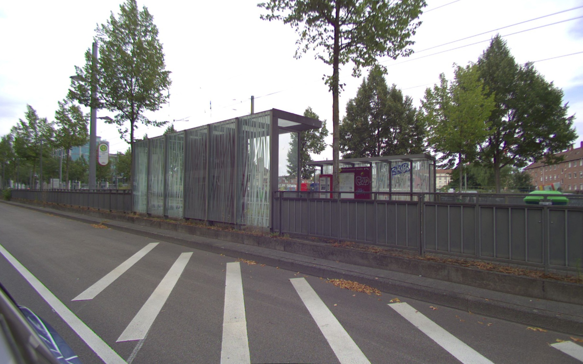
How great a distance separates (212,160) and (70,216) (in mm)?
10551

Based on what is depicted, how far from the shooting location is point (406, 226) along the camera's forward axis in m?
4.61

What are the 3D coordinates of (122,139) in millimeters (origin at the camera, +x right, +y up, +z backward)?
(-6834, 1697, -12581)

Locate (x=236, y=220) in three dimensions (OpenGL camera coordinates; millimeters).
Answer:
(-1203, -926, -7266)

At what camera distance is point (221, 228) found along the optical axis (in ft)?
24.8

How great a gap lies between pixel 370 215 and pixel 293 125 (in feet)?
13.5

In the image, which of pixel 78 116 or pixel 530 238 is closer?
pixel 530 238

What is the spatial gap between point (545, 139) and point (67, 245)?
28116 mm

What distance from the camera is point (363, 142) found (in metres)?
28.9

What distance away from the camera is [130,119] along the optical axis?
12596mm

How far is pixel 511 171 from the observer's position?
7147cm

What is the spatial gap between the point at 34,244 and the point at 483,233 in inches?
394

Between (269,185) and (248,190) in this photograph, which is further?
(248,190)

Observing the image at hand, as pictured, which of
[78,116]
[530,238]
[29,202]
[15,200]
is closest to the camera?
[530,238]

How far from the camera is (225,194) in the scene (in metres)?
7.84

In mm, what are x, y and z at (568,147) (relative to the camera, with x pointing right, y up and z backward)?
(18654, 2143, -20083)

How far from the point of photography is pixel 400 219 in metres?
4.68

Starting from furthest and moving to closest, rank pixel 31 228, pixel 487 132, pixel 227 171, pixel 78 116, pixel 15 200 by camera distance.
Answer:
pixel 15 200 > pixel 78 116 > pixel 487 132 > pixel 31 228 > pixel 227 171

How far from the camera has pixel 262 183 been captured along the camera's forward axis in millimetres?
6644

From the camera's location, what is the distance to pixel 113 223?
446 inches

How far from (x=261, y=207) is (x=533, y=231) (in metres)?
4.80

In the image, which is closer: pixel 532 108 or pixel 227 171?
pixel 227 171

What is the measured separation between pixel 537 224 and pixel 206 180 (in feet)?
22.3
